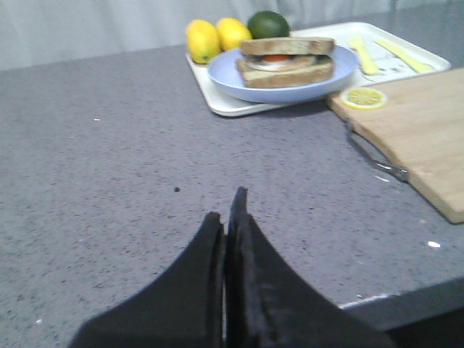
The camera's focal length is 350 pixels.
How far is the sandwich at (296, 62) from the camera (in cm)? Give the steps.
True span ~ 15.1 cm
Edges: (236, 62), (333, 62)
Apparent span = 333 - 236 = 97 px
Distance = focal length * true span / apparent span = 350 * 15.1 / 97 = 54.5 cm
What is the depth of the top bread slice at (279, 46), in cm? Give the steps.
True span ~ 13.3 cm
Edges: (241, 46), (333, 46)
Apparent span = 333 - 241 = 92 px
Distance = focal length * true span / apparent span = 350 * 13.3 / 92 = 50.6 cm
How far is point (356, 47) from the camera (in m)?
0.648
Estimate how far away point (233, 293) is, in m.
0.096
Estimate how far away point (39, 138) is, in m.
0.488
